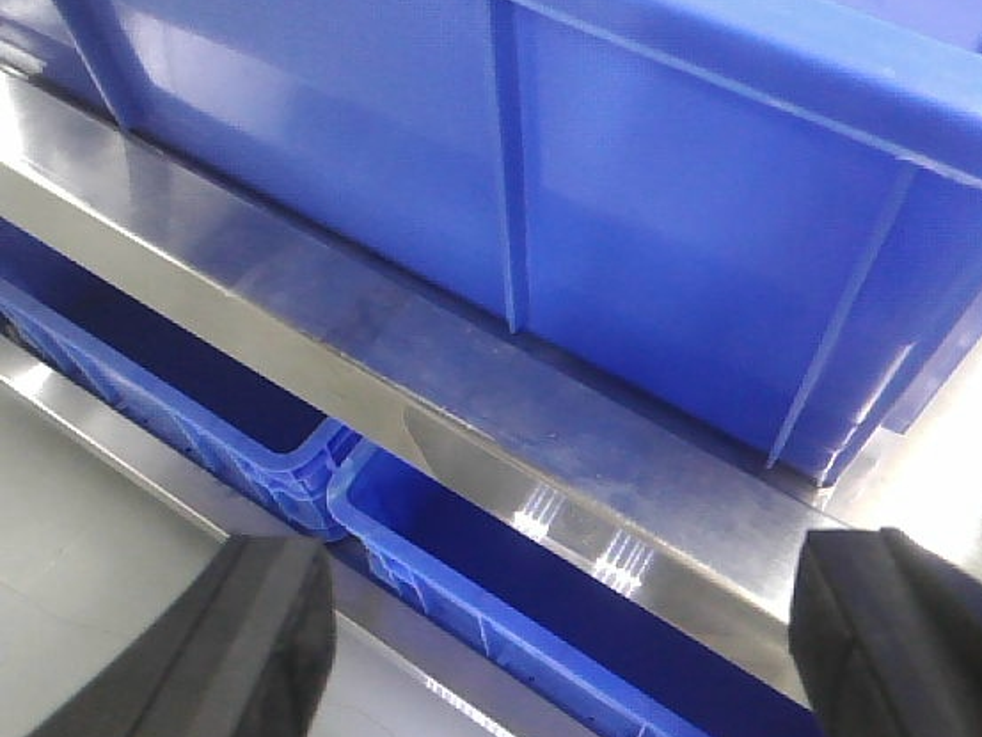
For pointing straight at the blue bin at pixel (755, 185), is the needed shift up or down in the camera frame? -> up
How far across, left or right, is the blue bin at pixel (755, 185) from the jaws in centimetres? -> right 4.4
What is the projected distance from the fingertips to the blue bin at pixel (755, 185) along the approach direction in centimetres? Just the number. -> 10.8
